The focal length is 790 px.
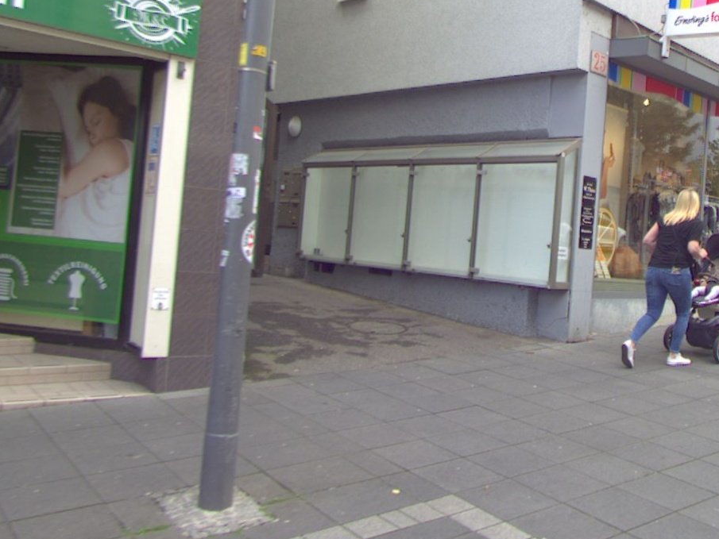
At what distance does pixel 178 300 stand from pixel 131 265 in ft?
2.25

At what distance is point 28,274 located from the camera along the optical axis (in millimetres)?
6614

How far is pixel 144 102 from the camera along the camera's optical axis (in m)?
6.26

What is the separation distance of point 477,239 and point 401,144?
1812 millimetres

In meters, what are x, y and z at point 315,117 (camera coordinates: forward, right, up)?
(11.68, -0.61, 2.16)

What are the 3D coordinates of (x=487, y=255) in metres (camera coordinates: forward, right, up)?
(9.01, 1.49, 0.16)

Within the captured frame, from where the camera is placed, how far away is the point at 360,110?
10.9 meters

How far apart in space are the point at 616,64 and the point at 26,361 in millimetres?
6263

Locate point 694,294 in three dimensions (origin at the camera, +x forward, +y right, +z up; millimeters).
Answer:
(7042, 3130, -243)

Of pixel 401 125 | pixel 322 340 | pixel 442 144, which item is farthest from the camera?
pixel 401 125

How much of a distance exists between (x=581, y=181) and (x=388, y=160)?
2.80 meters

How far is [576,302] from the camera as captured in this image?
26.4 feet

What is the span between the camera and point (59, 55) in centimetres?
650

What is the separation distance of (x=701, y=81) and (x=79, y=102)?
691cm

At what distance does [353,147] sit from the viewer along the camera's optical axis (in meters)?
10.9

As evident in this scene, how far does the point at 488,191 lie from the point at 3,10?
537 centimetres

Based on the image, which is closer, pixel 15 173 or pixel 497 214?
pixel 15 173

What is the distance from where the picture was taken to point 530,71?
8360 mm

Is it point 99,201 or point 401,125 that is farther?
point 401,125

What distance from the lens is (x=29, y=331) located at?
6.59 m

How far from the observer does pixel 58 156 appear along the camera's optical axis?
653 centimetres

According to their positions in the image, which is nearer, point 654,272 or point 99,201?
point 99,201

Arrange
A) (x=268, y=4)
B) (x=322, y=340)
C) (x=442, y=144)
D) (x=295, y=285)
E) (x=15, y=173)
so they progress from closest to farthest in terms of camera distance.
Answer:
(x=268, y=4) < (x=15, y=173) < (x=322, y=340) < (x=442, y=144) < (x=295, y=285)
